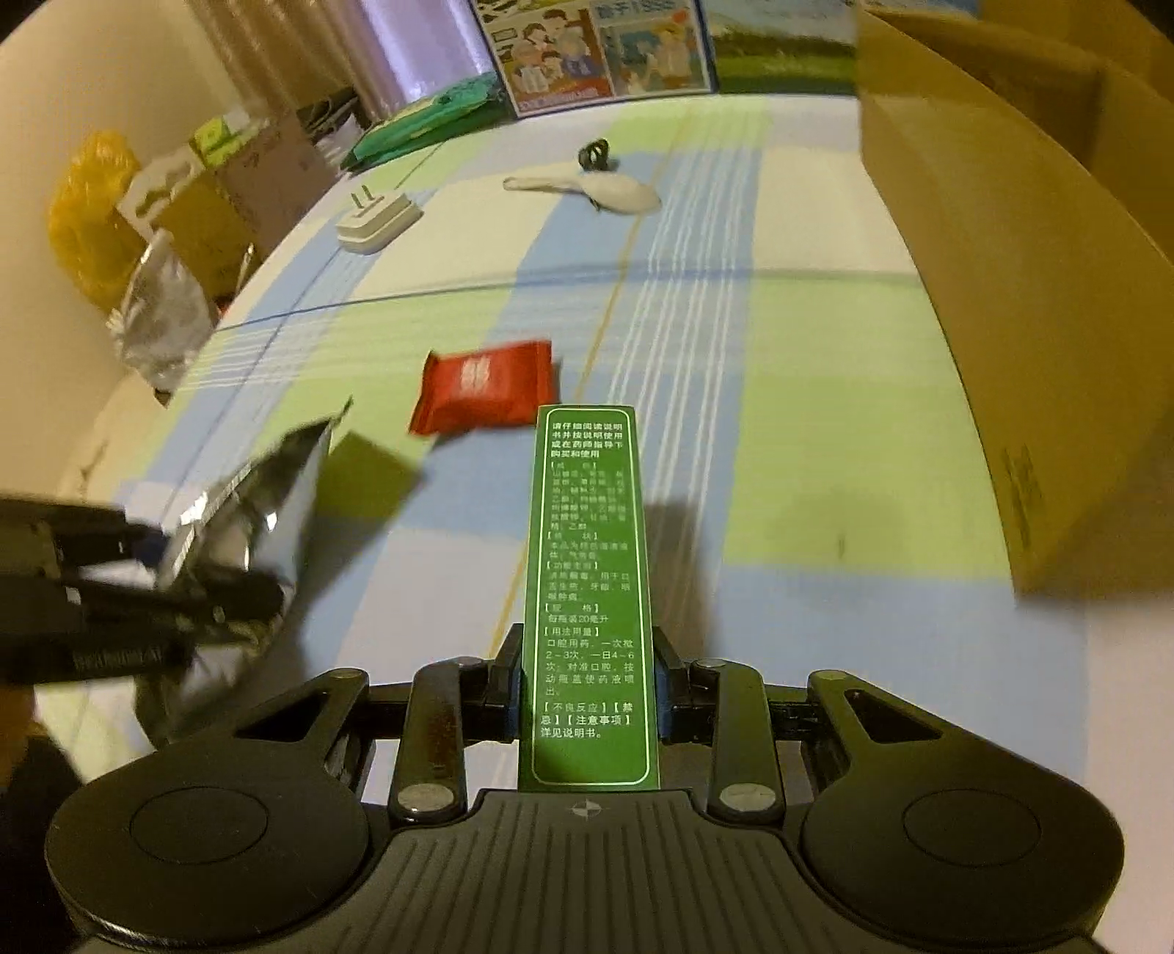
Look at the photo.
Suppose the robot is aiming for the foil pouch but is positioned above the red sachet @ (483, 386) by mistake. To fix this, should it move right or left?
(A) right
(B) left
=> (B)
If someone said the red sachet @ (483, 386) is to the right of the foil pouch in this photo, would they be right?
(A) no
(B) yes
=> (B)
In a left-to-right scan of the image, is the large cardboard box @ (990, 243) met after or before the midpoint?
(A) after
(B) before
=> (A)
